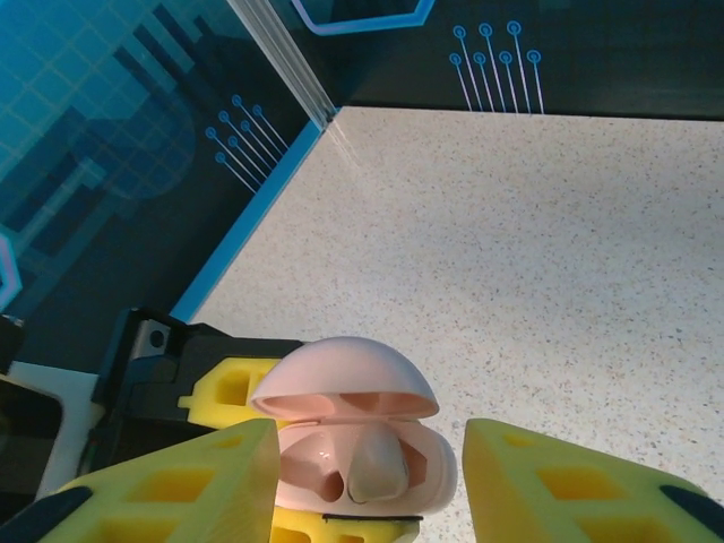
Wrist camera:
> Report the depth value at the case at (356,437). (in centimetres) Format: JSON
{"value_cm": 11}
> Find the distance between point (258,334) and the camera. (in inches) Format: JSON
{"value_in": 25}
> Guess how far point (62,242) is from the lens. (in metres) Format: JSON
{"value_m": 0.62}
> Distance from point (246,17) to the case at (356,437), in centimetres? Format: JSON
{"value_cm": 78}
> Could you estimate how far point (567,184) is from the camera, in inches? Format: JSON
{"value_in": 21}
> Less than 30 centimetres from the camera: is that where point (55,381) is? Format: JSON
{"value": true}
